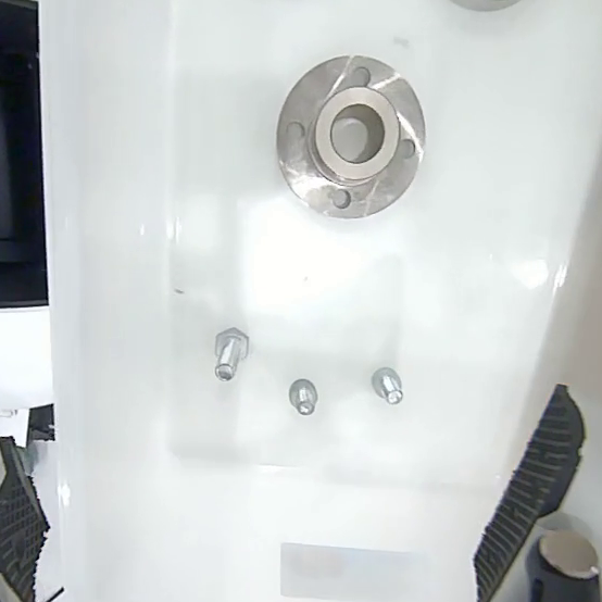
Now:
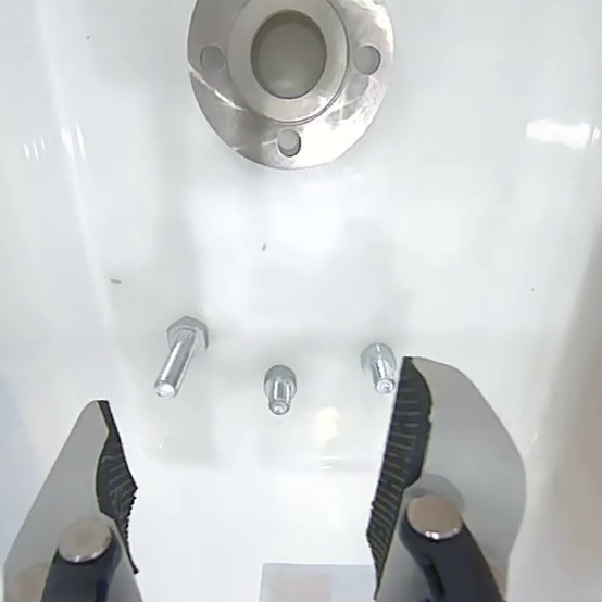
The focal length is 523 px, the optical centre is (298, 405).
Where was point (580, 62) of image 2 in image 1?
[552, 171]
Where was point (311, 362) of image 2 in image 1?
[329, 378]
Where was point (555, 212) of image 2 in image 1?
[530, 277]
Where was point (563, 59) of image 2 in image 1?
[540, 168]
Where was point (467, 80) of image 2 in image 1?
[472, 174]
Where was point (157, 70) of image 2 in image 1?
[247, 135]
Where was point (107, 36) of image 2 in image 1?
[214, 106]
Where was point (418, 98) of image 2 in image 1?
[437, 182]
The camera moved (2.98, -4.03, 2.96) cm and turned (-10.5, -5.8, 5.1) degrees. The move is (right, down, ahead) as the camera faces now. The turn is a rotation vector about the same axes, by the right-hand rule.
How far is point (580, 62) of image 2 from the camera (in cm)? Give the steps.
Same point in image 1: (552, 171)
Lens distortion: too large to triangulate
Depth ≈ 14.3 cm
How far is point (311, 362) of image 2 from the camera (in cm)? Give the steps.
Same point in image 1: (329, 378)
Lens distortion: small
Corrected for the turn = (329, 378) rotated by (10.5, 5.8, -5.1) degrees = (377, 274)
Parallax in y = 274 - 362 = -88 px
Pixels from centre = 274 - 405 = -131 px
Depth = (focal length * move down - pixels from centre * move ahead) / parallax = (523 * (-4.03) - (-131) * 2.96) / (-88) = (-2107.69 - (-387.76)) / (-88) = -1719.93 / (-88) = 19.5 cm
